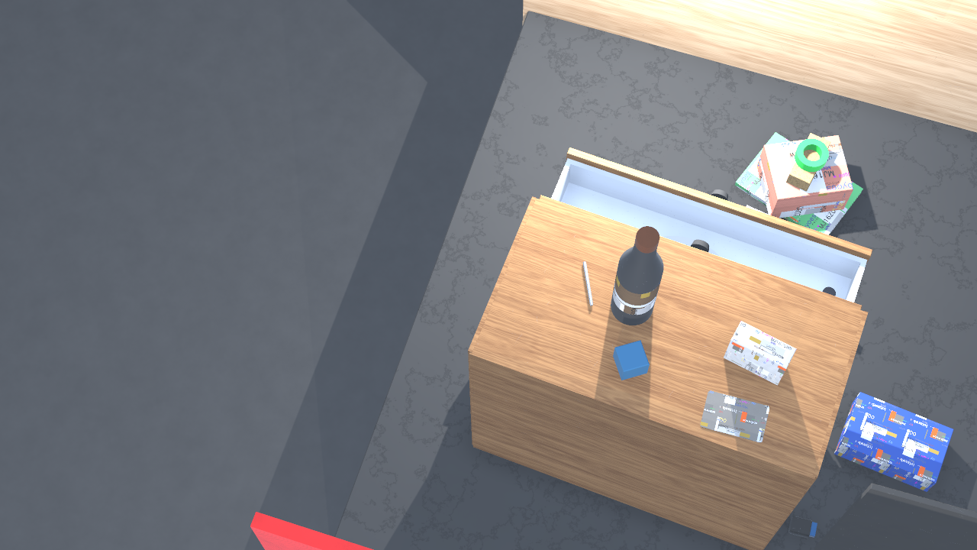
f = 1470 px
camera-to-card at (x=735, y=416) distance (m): 2.01
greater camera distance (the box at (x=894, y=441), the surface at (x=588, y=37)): surface at (x=588, y=37)
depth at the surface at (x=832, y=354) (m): 2.05
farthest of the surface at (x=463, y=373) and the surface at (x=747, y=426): surface at (x=463, y=373)
